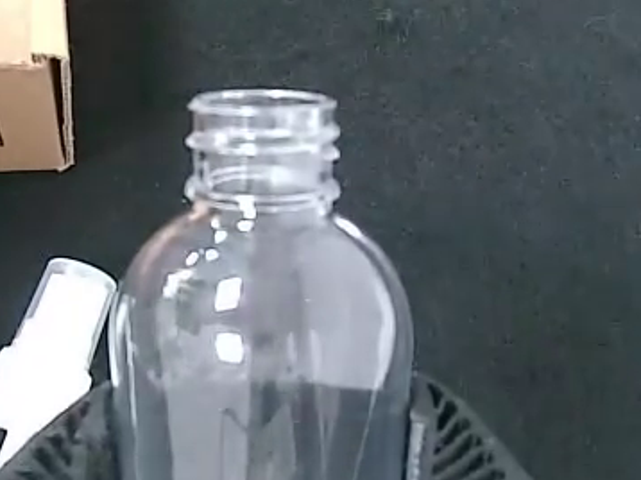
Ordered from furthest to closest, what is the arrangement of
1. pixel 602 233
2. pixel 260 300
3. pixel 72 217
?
pixel 602 233 → pixel 72 217 → pixel 260 300

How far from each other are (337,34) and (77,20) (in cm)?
7.4

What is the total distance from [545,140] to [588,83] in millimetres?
25

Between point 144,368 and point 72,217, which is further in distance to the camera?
point 72,217

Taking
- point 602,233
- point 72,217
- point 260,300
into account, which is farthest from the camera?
point 602,233

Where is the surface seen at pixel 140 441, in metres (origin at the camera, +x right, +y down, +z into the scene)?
(-0.030, 0.034, 0.133)

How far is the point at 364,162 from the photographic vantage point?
0.231 meters

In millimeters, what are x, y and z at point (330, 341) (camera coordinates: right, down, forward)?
(2, 16, 129)

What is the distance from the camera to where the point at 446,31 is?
0.823 feet

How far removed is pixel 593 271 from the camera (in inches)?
9.28

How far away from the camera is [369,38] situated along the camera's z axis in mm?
245

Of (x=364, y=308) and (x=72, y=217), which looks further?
(x=72, y=217)

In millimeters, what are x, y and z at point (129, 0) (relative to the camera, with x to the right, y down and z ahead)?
(-54, -68, 234)

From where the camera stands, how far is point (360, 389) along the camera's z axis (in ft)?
0.431

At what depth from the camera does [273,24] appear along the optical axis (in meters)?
0.240

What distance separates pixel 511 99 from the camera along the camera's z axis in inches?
9.74

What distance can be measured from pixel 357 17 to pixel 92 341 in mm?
124

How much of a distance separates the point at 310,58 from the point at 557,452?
12.8cm

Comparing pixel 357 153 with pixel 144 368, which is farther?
pixel 357 153

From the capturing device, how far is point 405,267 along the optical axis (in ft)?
0.735

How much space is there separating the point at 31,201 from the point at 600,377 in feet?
0.524

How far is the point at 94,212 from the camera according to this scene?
21.0 cm

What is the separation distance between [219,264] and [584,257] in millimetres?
141
